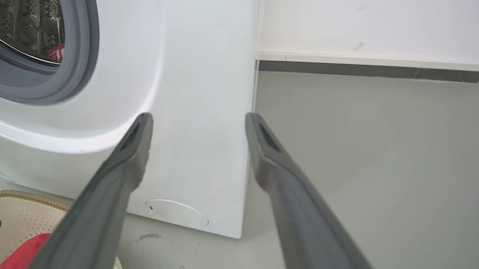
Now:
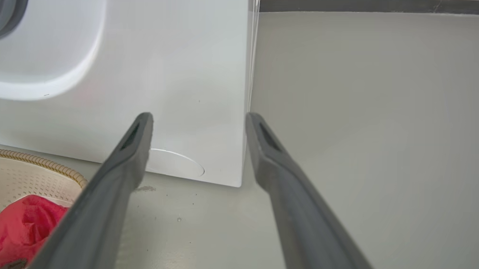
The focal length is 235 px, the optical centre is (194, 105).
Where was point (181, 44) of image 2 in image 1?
[202, 128]
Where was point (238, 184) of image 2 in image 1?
[238, 236]
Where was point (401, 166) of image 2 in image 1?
[386, 222]
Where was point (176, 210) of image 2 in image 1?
[180, 258]
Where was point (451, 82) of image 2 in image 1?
[430, 143]
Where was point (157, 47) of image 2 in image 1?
[183, 128]
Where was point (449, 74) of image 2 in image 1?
[428, 137]
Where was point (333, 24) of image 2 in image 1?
[324, 85]
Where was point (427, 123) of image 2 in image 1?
[409, 181]
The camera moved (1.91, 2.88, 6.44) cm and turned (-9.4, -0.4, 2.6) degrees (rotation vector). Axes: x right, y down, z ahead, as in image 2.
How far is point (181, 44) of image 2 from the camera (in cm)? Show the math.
Same point in image 1: (202, 128)
Lens distortion: small
Without the rotation = (202, 128) rotated by (9.4, 0.4, -2.6) degrees = (204, 89)
Parallax in y = 89 - 44 = 45 px
Pixels from centre = 89 - 105 = -16 px
Depth = (focal length * move down - pixels from centre * move ahead) / parallax = (235 * 2.88 - (-16) * 6.44) / 45 = (676.8 - (-103.04)) / 45 = 779.84 / 45 = 17.3 cm
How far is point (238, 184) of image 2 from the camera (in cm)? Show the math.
Same point in image 1: (238, 236)
Lens distortion: small
Without the rotation = (238, 236) rotated by (9.4, 0.4, -2.6) degrees = (241, 188)
Parallax in y = 188 - 184 = 4 px, too small to triangulate
Depth ≈ 38.6 cm
